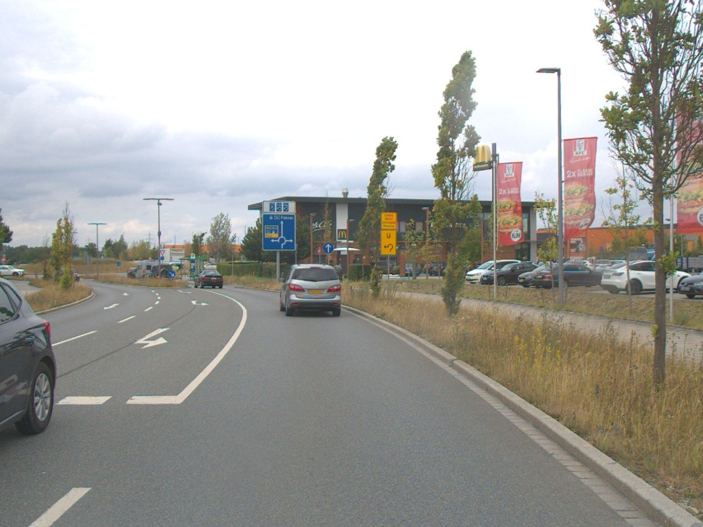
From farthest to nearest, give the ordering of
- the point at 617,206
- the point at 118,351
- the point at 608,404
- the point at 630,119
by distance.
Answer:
the point at 617,206 → the point at 118,351 → the point at 630,119 → the point at 608,404

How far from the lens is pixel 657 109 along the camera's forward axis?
25.8 feet

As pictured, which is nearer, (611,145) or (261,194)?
(611,145)

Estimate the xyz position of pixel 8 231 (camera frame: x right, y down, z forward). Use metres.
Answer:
(-35.08, -3.06, 76.20)

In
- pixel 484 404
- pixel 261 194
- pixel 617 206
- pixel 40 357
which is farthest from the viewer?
pixel 261 194

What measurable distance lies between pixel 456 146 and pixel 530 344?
8.78m

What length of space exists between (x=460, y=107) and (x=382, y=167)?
1074 cm

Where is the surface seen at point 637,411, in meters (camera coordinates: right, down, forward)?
(2.62, 1.30, 6.84)

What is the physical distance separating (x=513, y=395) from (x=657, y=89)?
3535 millimetres

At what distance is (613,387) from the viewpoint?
7725mm

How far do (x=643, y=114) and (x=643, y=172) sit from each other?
756 millimetres

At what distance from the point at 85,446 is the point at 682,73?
7.15m

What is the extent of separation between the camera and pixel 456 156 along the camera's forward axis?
18871mm

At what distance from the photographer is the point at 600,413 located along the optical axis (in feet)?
22.8

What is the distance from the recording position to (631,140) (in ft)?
26.7

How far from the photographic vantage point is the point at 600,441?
20.5ft

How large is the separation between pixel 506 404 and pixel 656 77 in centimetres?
374

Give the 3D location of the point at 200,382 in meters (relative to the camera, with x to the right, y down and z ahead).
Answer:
(-1.96, 1.48, 9.68)

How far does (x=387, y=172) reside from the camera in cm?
2934

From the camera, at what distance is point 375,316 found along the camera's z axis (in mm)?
21604

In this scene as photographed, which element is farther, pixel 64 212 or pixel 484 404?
pixel 64 212

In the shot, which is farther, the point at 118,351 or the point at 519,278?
the point at 519,278

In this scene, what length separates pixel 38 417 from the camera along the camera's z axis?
656 centimetres
